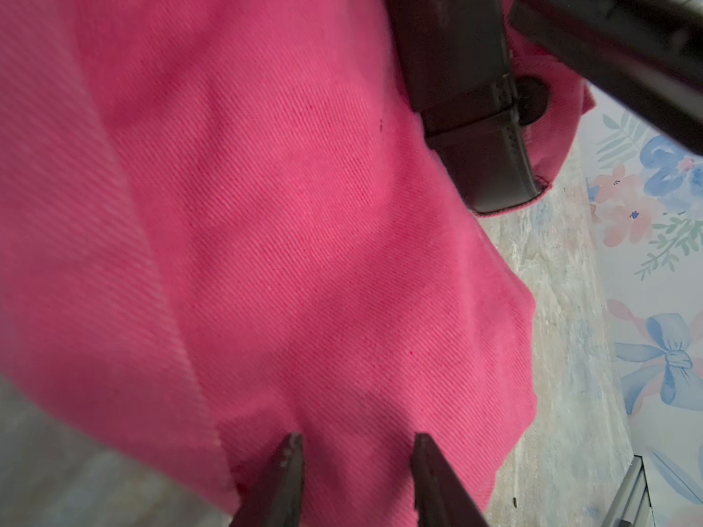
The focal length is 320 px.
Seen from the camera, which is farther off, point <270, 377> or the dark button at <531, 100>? the dark button at <531, 100>
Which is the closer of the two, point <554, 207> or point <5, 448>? point <5, 448>
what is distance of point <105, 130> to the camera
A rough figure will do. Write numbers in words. seven centimetres
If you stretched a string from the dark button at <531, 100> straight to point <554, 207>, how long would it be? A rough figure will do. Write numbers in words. thirty-two centimetres
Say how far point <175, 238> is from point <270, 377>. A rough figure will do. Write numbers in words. four centimetres
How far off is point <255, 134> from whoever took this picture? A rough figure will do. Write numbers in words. nine centimetres
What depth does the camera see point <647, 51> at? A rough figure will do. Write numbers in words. seven centimetres
